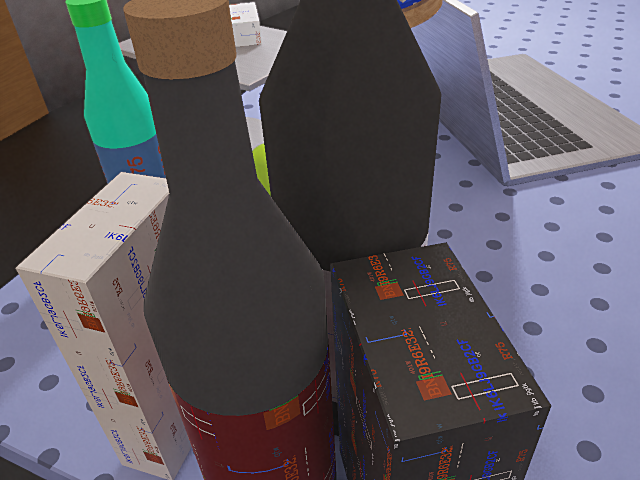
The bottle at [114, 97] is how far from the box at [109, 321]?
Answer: About 25.8 centimetres
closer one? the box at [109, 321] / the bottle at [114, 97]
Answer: The box
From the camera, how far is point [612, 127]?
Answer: About 67.1 centimetres
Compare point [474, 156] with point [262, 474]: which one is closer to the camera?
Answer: Point [262, 474]
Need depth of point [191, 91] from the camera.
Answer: About 16.0 centimetres
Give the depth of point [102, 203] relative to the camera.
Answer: About 29.4 centimetres
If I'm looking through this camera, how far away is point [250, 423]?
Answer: About 22.8 centimetres
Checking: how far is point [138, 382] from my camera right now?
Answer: About 30.0 centimetres
